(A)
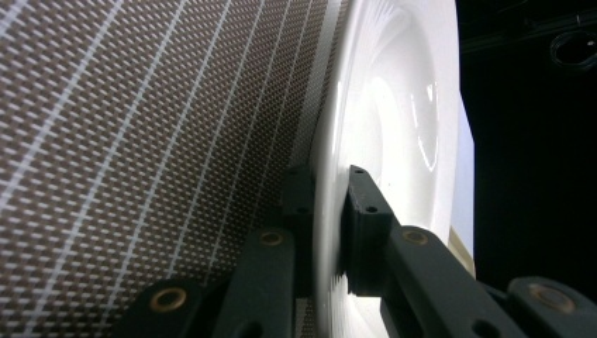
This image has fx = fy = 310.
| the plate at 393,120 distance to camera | 19.4 centimetres. |
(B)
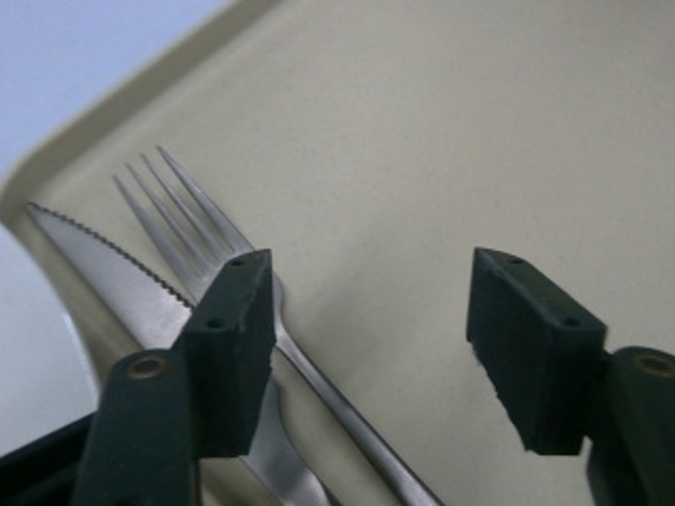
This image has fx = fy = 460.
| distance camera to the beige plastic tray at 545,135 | 17.2 centimetres. |
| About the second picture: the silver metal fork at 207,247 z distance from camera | 14.7 centimetres. |
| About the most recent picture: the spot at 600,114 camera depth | 17.8 centimetres. |
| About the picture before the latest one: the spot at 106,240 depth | 6.8 centimetres. |
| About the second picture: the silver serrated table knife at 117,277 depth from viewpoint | 14.0 centimetres. |
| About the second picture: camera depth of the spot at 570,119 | 17.6 centimetres. |
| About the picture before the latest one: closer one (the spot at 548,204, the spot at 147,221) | The spot at 147,221. |
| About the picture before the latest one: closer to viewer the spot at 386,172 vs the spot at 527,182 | The spot at 386,172. |
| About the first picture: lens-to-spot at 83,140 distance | 6.5 centimetres. |
